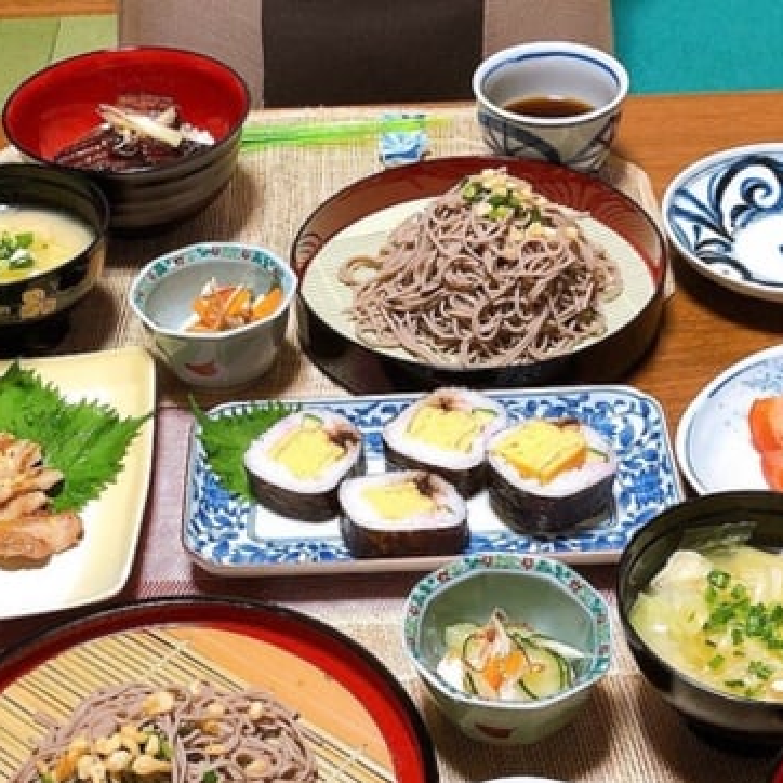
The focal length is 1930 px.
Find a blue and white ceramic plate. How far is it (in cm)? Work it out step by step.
Position in the image: (325, 550)
Endpoints: (182, 528), (671, 455)
Apparent size = sqrt((671 - 182)^2 + (528 - 455)^2) = 494 px
Physical size: about 23.5 cm
Depth = focal length * physical size / apparent size = 1930 * 23.5 / 494 = 91.8 cm
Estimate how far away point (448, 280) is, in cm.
103.3
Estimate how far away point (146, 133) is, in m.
1.119
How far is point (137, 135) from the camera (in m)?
1.122
